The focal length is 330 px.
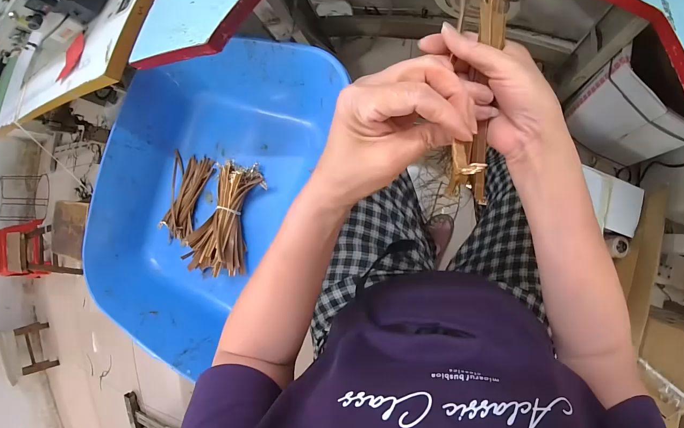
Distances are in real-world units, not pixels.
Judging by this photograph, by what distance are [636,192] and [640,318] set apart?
32.9 centimetres

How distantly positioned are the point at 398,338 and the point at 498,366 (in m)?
0.100

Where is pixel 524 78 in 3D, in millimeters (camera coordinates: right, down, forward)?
(113, -94, 180)

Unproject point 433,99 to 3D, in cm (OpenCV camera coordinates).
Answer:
(4.9, -6.5, 17.3)

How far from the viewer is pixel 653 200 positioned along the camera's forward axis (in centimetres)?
55.2

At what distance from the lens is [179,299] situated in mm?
629

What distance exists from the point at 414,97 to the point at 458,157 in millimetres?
45

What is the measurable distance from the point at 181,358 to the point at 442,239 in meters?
0.738

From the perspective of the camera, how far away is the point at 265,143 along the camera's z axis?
2.138 feet

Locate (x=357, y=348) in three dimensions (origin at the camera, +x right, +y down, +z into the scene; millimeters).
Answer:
(11, 120, 281)

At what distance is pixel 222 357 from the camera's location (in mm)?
293

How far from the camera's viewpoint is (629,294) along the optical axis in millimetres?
581

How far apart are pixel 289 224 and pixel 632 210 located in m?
0.826

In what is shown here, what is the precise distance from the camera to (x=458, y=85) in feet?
0.590

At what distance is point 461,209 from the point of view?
0.963m

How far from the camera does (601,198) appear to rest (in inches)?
23.97

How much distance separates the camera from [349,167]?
0.664 ft
